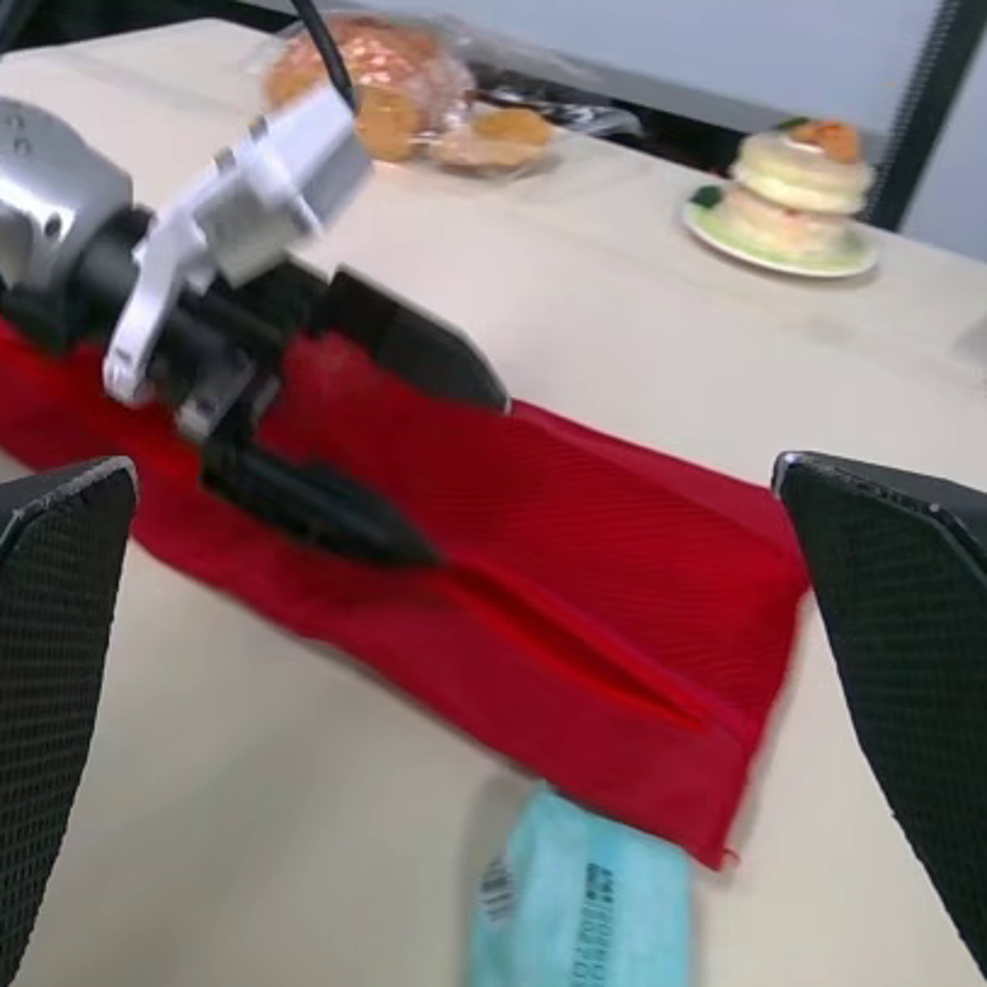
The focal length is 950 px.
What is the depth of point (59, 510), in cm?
8.1
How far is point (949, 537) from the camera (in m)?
0.074
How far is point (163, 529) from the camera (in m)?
0.325
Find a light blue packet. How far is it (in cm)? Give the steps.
Position in the image: (580, 934)
Edges: (478, 902), (689, 902)
Size in the image = 689 - 478 = 211 px
Real size ~ 4.8 cm
Depth = focal length * real size / size in the image = 950 * 4.8 / 211 = 21.6 cm
